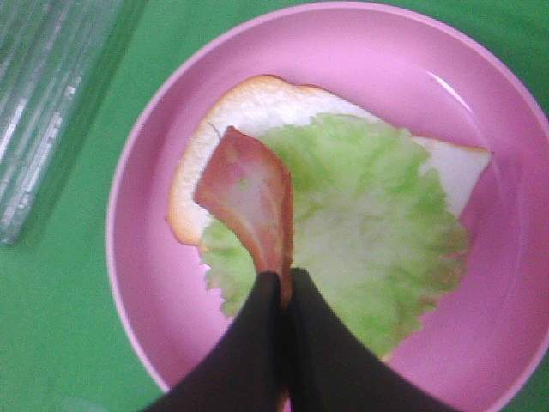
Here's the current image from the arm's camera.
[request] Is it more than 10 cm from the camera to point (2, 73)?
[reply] Yes
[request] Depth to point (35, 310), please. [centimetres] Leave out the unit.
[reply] 24.4
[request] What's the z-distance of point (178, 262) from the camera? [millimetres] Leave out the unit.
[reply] 221
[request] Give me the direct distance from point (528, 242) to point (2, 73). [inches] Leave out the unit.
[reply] 11.7
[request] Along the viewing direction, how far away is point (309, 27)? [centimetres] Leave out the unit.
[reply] 21.1
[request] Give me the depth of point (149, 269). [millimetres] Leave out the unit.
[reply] 217
